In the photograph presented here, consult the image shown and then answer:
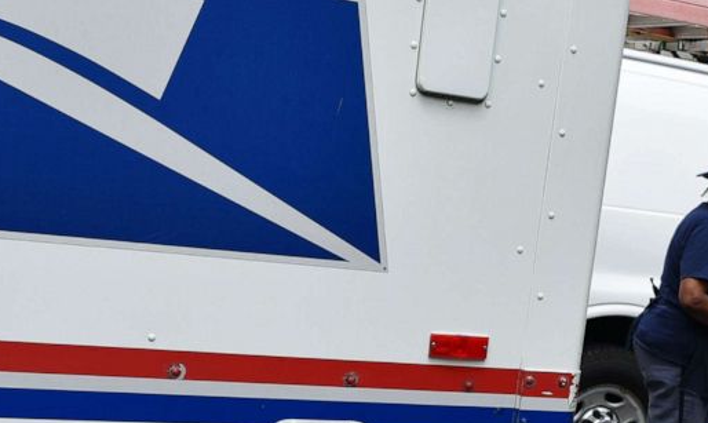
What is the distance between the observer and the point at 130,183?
2.95m

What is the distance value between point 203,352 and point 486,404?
73cm

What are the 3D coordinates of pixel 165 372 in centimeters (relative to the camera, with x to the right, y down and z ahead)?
(-41, 36, 302)

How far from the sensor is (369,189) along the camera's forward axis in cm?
314

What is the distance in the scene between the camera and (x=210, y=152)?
3.01 meters

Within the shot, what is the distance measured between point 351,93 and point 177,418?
834 millimetres

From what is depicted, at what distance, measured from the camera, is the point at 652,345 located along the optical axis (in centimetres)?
592

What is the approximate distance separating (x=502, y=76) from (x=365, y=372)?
0.79 m

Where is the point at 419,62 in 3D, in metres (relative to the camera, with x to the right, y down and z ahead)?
(0.15, -0.35, 3.17)

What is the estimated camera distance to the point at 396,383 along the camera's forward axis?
321cm

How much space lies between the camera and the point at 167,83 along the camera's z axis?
2.98m

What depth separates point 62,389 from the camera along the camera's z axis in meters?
2.95

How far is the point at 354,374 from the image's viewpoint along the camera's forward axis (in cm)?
316

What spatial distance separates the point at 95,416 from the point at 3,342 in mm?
258

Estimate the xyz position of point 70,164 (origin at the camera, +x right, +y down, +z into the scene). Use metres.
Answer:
(-0.60, -0.10, 2.91)

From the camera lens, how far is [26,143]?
2.89 m

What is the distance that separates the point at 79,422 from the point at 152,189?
20.7 inches

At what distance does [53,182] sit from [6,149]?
12cm
